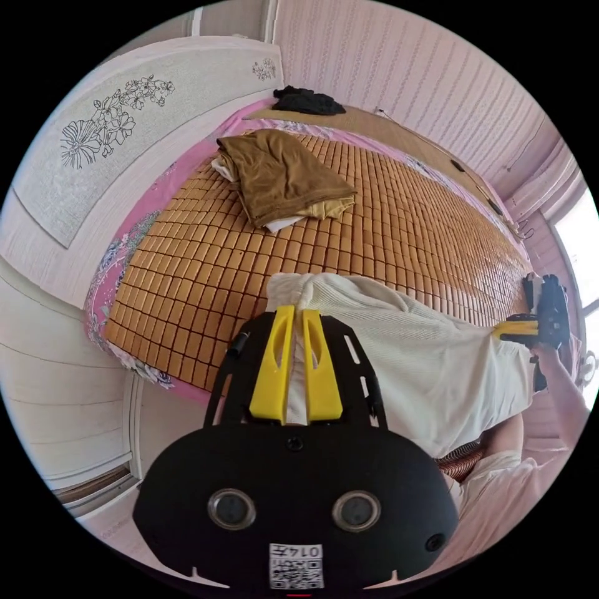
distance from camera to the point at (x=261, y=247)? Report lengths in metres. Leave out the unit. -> 0.305
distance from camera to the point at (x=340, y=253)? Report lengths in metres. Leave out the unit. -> 0.319
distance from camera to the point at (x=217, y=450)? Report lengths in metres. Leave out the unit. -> 0.041
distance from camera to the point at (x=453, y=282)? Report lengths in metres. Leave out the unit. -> 0.344
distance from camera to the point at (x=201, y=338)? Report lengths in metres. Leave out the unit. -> 0.248
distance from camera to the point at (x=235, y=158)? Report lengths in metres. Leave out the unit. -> 0.320
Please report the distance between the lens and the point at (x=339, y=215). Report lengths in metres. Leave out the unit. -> 0.347
